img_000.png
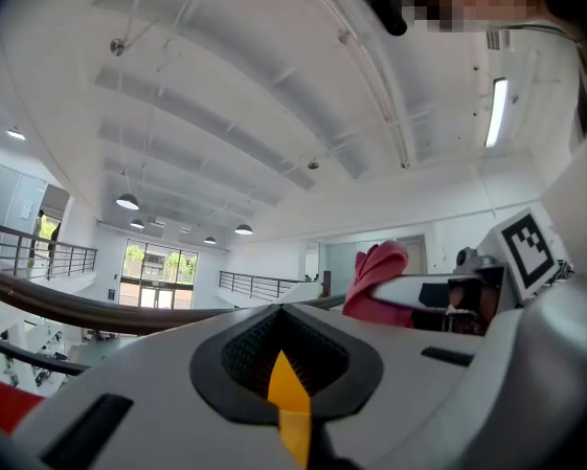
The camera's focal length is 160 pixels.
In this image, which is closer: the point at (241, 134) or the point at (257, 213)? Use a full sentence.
In this photo, of the point at (241, 134) and the point at (257, 213), the one closer to the camera is the point at (241, 134).
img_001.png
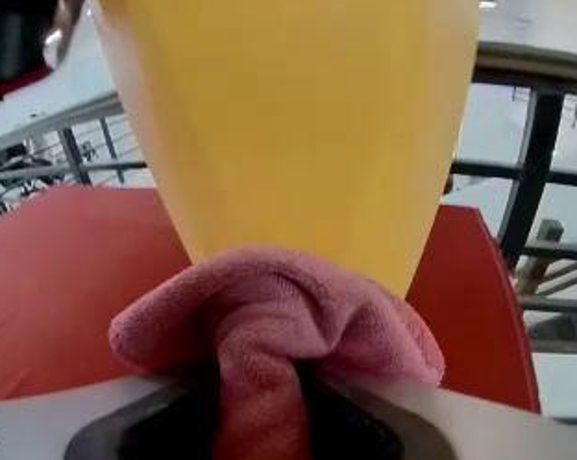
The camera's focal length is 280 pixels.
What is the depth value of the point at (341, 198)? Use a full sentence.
The scene depth at the point at (341, 198) is 0.08 m.
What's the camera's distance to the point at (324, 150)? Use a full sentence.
The depth of the point at (324, 150) is 0.07 m.
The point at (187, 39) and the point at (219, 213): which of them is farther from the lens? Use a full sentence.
From the camera's viewpoint, the farther of the point at (187, 39) and the point at (219, 213) is the point at (219, 213).
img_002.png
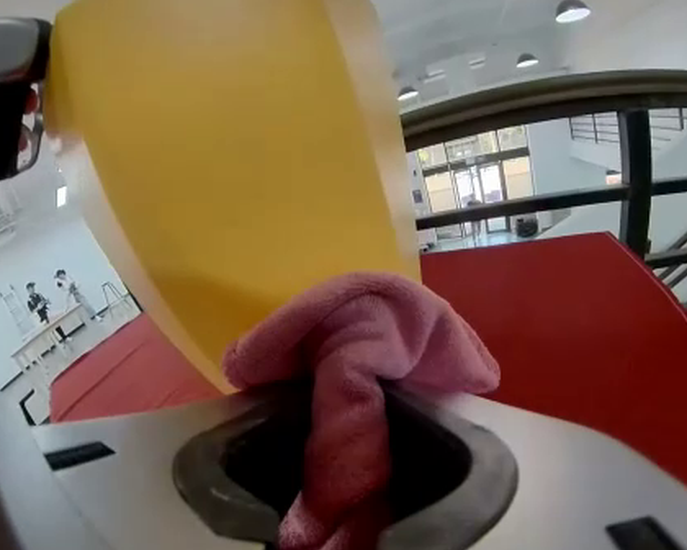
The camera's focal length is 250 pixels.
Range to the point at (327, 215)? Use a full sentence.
The point at (327, 215) is at a depth of 0.08 m.
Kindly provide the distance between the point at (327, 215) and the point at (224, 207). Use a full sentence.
The direct distance between the point at (327, 215) and the point at (224, 207) works out to 0.03 m.
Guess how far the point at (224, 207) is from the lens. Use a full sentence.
The depth of the point at (224, 207) is 0.07 m.
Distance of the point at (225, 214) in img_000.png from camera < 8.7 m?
yes
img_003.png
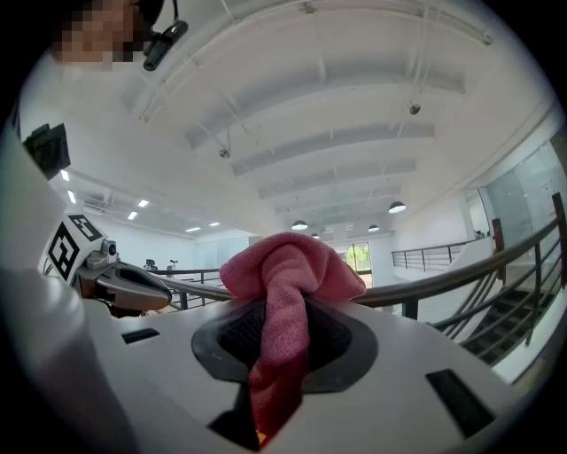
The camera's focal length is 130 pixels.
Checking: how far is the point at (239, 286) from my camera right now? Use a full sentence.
The point at (239, 286) sits 0.10 m from the camera.
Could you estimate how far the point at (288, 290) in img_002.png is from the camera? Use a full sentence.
The point at (288, 290) in img_002.png lies at roughly 0.08 m from the camera.
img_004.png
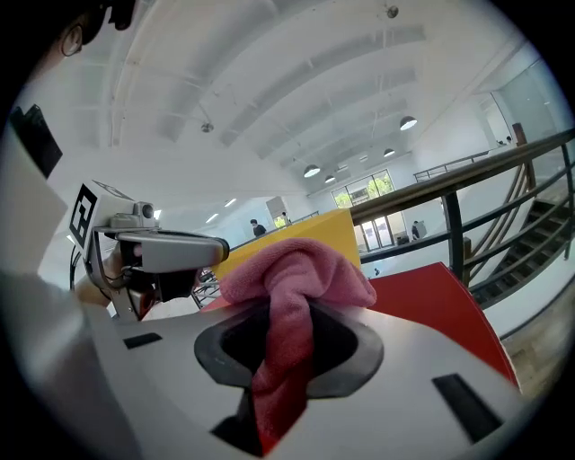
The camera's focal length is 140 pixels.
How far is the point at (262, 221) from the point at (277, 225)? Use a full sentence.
Measured point to point, the point at (262, 221) and the point at (277, 225) are 0.66 m apart.
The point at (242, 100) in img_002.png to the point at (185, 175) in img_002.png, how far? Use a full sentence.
The real-world distance between the point at (242, 100) in img_002.png and the point at (185, 175) in img_002.png is approximately 0.03 m.
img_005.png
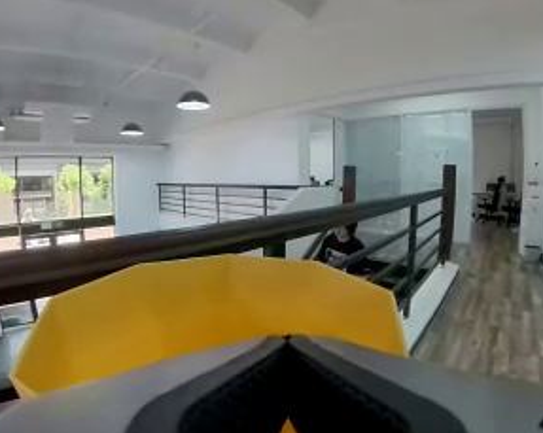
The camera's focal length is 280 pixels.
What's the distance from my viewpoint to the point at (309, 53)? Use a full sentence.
The point at (309, 53) has a depth from the camera of 3.74 m.
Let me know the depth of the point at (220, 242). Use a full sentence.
The scene depth at the point at (220, 242) is 0.64 m.
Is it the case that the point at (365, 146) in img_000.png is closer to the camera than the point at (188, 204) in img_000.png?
yes
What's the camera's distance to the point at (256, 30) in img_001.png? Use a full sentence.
The image puts the point at (256, 30) in img_001.png at a depth of 0.06 m.
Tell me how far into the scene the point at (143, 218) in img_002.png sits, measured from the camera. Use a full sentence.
The point at (143, 218) in img_002.png lies at roughly 0.06 m from the camera.
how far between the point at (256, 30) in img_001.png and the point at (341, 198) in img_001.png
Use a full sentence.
As the crow flies, the point at (256, 30) in img_001.png to the point at (341, 198) in img_001.png is 0.05 m.
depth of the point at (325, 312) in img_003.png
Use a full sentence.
Judging by eye, the point at (325, 312) in img_003.png is 0.07 m from the camera.
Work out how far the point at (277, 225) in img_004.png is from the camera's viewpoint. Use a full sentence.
Seen from the camera, the point at (277, 225) in img_004.png lies at a depth of 5.22 m.
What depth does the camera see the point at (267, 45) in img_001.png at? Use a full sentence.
The range from the camera to the point at (267, 45) in img_001.png is 0.06 m.
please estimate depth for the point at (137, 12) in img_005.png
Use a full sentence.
In camera coordinates, the point at (137, 12) in img_005.png has a depth of 2.89 m.
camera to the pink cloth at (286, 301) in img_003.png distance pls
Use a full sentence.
The pink cloth at (286, 301) in img_003.png lies at roughly 0.08 m from the camera.
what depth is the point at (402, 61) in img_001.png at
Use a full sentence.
The scene depth at the point at (402, 61) in img_001.png is 0.06 m.
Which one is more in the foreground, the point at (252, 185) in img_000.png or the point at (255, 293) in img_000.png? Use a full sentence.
Of the two, the point at (252, 185) in img_000.png and the point at (255, 293) in img_000.png, the one nearest the camera is the point at (252, 185) in img_000.png.
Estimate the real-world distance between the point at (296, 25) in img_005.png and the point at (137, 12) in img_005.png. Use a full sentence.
distance from the point at (296, 25) in img_005.png to the point at (137, 12) in img_005.png is roughly 2.20 m
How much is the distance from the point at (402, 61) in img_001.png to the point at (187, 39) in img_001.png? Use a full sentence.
Measured point to point, the point at (402, 61) in img_001.png and the point at (187, 39) in img_001.png are 0.05 m apart.
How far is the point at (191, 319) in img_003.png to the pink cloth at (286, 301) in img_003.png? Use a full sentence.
The 3D distance between the point at (191, 319) in img_003.png and the pink cloth at (286, 301) in img_003.png comes to 0.06 m.
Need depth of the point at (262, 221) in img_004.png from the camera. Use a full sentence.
The distance between the camera and the point at (262, 221) in img_004.png comes out to 5.42 m.
